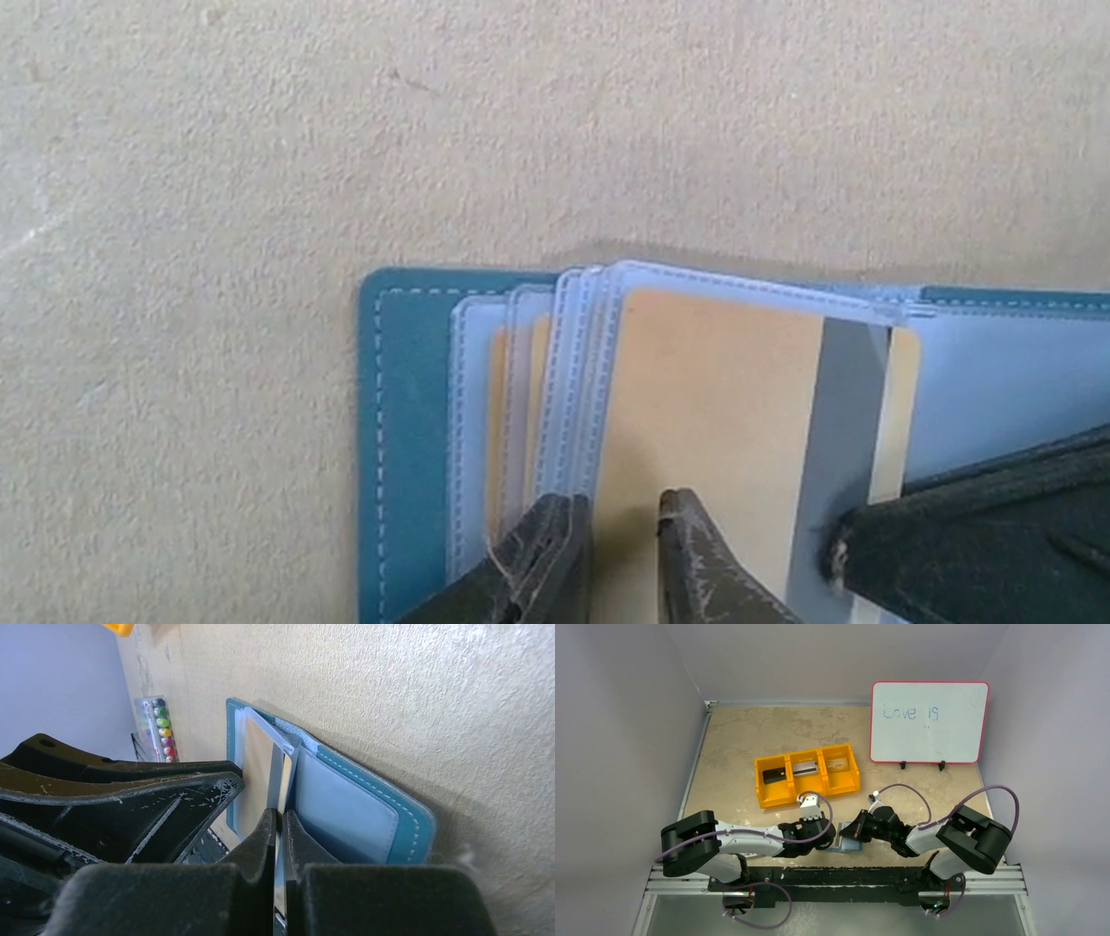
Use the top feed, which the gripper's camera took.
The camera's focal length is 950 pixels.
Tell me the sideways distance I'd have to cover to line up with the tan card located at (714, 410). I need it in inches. 0.6 in right to line up with the tan card located at (714, 410).
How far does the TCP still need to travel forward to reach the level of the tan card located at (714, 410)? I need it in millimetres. Estimated 21 mm.
